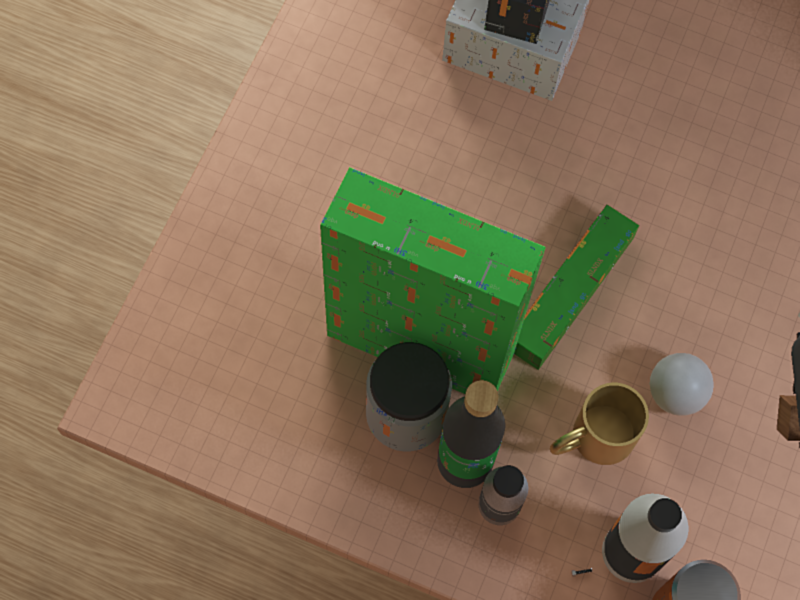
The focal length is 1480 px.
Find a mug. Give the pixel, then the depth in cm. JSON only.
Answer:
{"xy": [609, 423], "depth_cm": 158.5}

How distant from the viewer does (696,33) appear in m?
1.76

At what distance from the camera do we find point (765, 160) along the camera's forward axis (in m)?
1.71

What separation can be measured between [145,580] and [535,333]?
896mm

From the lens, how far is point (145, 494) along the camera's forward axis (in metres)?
2.25

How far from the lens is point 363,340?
5.176ft

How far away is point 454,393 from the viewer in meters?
1.60

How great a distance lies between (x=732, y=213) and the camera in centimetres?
168.1

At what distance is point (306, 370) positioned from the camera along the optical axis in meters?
1.60

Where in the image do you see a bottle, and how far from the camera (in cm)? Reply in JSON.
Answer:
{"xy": [645, 538], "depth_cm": 139.8}

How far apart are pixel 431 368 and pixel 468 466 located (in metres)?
0.10

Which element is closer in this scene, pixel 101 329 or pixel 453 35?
pixel 453 35

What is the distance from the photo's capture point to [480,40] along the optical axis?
1.67 metres

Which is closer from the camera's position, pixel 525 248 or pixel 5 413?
pixel 525 248

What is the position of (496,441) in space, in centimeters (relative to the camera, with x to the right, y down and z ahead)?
(9.3, 13.7, 143.0)

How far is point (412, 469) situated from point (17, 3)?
137.7 cm

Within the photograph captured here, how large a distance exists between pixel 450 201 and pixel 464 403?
1.202 feet

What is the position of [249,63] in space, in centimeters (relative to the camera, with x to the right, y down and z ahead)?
(-25.6, -40.3, 251.9)
